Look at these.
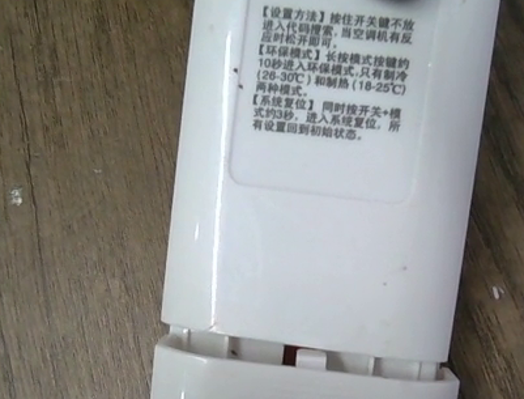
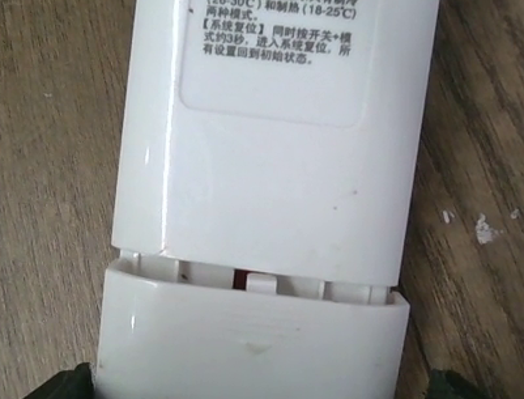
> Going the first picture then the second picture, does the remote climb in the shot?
Yes.
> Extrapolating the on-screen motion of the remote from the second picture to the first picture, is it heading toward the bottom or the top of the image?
The bottom.
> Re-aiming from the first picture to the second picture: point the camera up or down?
Down.
